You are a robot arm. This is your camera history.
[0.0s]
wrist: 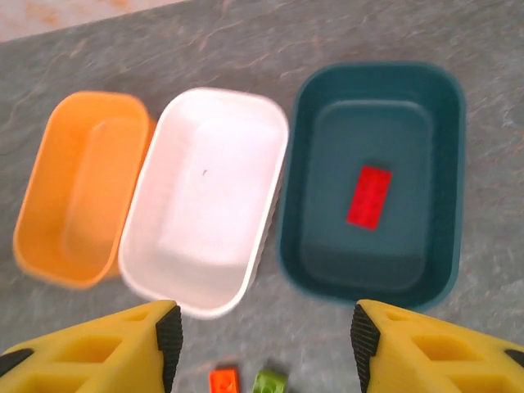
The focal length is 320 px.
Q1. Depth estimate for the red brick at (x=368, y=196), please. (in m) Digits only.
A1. 0.346

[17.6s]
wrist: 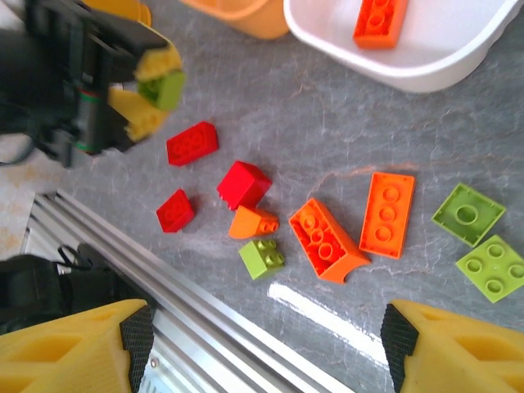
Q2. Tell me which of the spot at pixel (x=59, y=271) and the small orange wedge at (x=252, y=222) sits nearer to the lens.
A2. small orange wedge at (x=252, y=222)

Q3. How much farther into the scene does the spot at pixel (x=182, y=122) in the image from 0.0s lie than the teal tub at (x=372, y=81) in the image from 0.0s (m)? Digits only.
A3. 0.053

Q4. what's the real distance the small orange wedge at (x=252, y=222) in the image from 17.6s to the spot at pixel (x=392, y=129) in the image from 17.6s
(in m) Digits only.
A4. 0.146

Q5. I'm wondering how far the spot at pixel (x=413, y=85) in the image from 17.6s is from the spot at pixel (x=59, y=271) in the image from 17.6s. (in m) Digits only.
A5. 0.544

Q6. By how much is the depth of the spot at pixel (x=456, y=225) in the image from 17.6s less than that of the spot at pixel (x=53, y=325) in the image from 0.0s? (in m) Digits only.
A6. 0.234

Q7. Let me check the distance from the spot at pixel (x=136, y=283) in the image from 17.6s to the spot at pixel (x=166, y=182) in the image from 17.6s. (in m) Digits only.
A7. 0.142

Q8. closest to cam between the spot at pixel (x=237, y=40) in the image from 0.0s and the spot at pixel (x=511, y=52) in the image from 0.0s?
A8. spot at pixel (x=511, y=52) in the image from 0.0s

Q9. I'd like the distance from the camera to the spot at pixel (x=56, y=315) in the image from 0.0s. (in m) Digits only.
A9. 0.453

